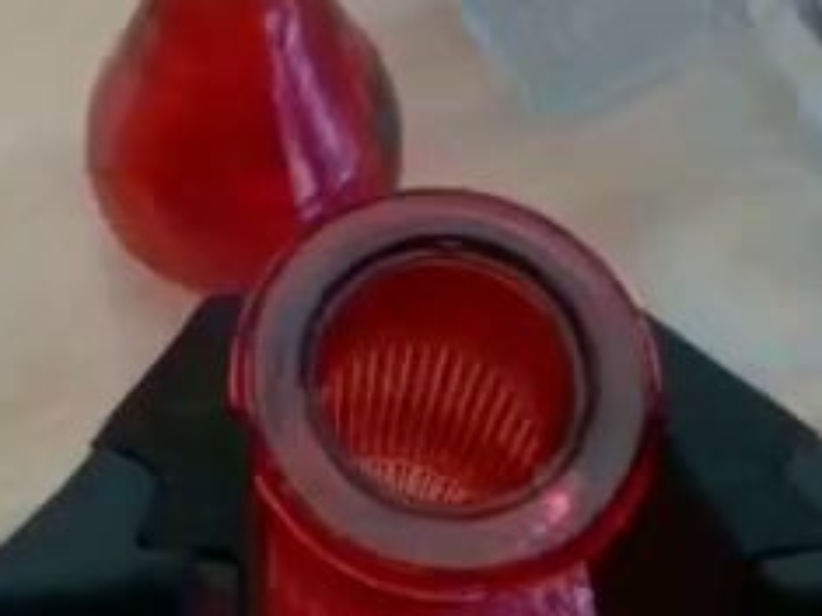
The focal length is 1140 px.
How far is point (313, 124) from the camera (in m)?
0.214
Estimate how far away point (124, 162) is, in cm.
22.4
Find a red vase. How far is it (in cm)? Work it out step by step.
Pixel: (243, 145)
Edges: (120, 40), (369, 40)
Apparent span = 369 - 120 = 249 px
Physical span ≈ 4.8 cm
Depth = focal length · physical span / apparent span = 1140 · 4.8 / 249 = 22.0 cm
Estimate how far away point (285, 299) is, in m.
0.089
